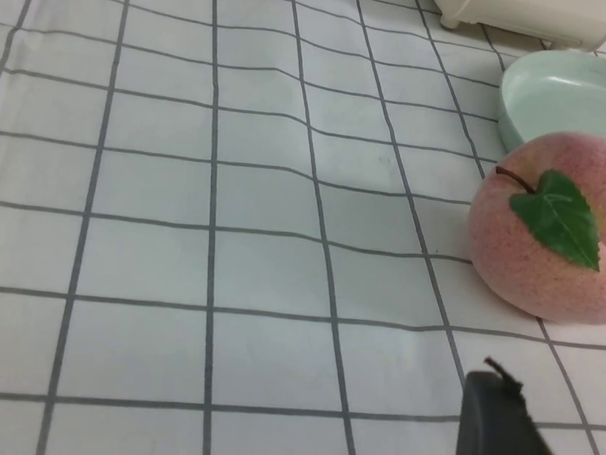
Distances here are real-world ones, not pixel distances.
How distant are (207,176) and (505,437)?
0.720 ft

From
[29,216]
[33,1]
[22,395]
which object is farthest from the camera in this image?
[33,1]

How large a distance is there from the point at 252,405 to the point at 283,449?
0.018m

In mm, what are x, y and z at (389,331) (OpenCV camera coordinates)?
(33, 40, 255)

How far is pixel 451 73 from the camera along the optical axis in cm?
42.4

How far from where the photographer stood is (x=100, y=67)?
1.083 feet

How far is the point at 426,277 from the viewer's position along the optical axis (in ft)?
0.923

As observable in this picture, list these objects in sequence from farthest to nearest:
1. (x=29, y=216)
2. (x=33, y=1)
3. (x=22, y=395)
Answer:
1. (x=33, y=1)
2. (x=29, y=216)
3. (x=22, y=395)

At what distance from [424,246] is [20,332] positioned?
6.58 inches

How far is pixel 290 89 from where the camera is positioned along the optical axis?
359mm

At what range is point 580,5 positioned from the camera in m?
0.431

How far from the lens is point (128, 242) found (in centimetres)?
25.6

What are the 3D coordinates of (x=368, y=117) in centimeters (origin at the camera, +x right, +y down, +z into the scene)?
(3.5, -5.9, 36.0)

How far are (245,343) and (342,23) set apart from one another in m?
0.263

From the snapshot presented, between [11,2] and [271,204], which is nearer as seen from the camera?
[271,204]

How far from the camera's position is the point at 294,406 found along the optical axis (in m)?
0.223

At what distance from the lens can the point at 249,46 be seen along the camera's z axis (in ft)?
1.248

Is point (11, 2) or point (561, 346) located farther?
point (11, 2)

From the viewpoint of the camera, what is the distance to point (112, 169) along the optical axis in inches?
11.10

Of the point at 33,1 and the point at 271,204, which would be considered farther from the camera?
the point at 33,1

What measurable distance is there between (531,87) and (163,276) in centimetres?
27.9

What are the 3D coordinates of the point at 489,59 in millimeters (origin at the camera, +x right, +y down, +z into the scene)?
(125, -113, 452)

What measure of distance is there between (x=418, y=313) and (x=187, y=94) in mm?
158
